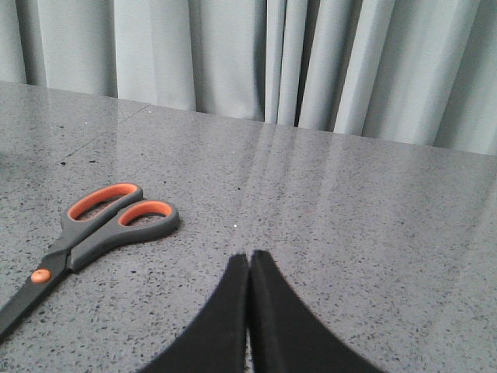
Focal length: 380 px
Prompt: After going 0.1 m forward, am I still short of the scissors at x=85, y=240? (Y/N)
Response: Y

Prompt: If I wanted my jaws lined up with the scissors at x=85, y=240, how far would I slide sideways? Use metres.
Response: left 0.109 m

